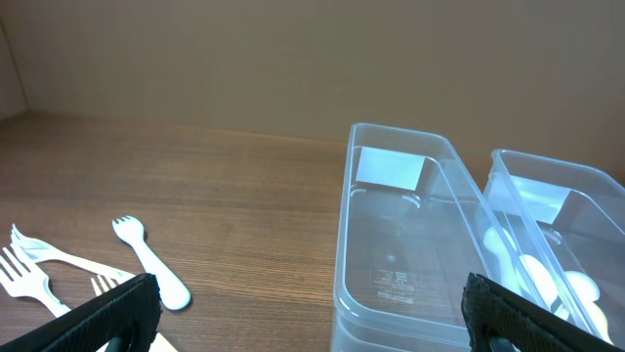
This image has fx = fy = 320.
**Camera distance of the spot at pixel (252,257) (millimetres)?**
around 335 mm

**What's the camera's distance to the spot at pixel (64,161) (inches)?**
around 18.1 in

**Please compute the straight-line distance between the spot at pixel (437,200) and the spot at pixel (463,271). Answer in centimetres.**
around 11.9 cm

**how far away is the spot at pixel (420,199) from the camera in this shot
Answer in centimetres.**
around 46.2 cm

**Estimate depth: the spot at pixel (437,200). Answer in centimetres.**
around 44.4 cm

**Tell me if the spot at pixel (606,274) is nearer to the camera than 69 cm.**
yes

